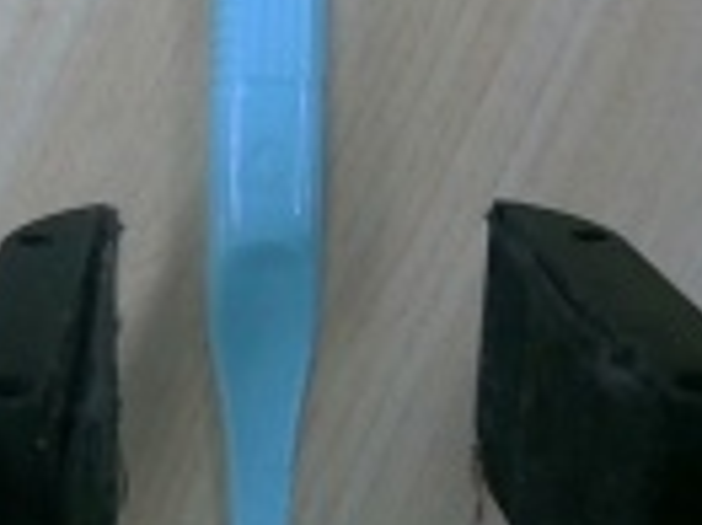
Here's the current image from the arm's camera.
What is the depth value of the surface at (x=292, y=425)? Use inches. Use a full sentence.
Measured from the camera, the surface at (x=292, y=425) is 5.2 in away.
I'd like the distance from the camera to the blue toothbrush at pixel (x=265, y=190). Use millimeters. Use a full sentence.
From where the picture was taken, the blue toothbrush at pixel (x=265, y=190) is about 129 mm away.
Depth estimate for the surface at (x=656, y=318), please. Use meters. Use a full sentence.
In this image, the depth of the surface at (x=656, y=318) is roughly 0.081 m.
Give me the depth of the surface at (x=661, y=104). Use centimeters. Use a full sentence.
The z-distance from the camera to the surface at (x=661, y=104) is 13.6 cm.
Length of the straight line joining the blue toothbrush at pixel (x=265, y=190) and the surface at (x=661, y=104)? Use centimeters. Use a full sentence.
The blue toothbrush at pixel (x=265, y=190) and the surface at (x=661, y=104) sit about 4.6 cm from each other.
